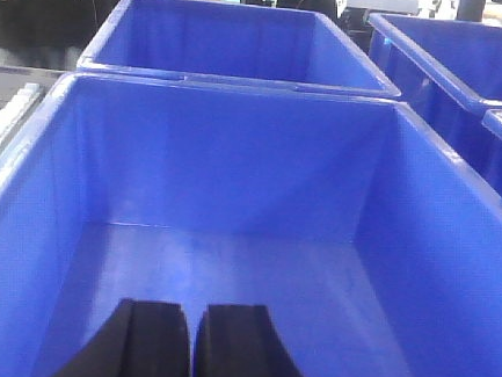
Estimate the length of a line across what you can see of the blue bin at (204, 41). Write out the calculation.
Actual size ≈ 33.8 cm
Edge pixels: (100, 31), (367, 59)
Apparent size = √((367 − 100)² + (59 − 31)²) = 268 px
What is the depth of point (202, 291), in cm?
54.6
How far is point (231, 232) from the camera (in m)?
0.634
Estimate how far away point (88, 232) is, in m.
0.614
